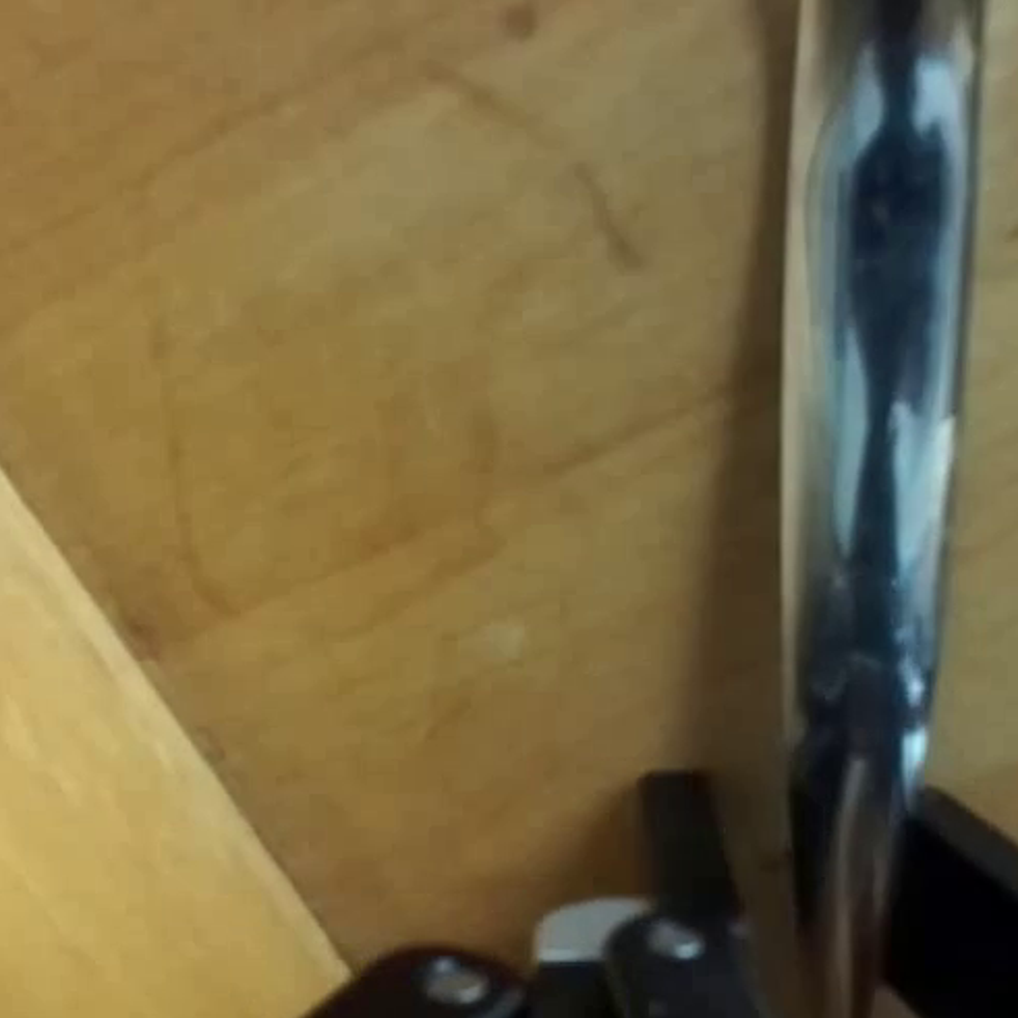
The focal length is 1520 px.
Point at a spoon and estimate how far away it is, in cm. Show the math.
Pixel: (884, 328)
Endpoints: (782, 508), (946, 518)
Apparent size = √((946 - 782)² + (518 - 508)²) = 164 px
Physical size ≈ 1.4 cm
Depth = focal length · physical size / apparent size = 1520 · 1.4 / 164 = 13.0 cm
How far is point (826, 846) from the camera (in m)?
0.147
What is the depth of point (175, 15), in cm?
13.8
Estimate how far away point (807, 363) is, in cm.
13.2
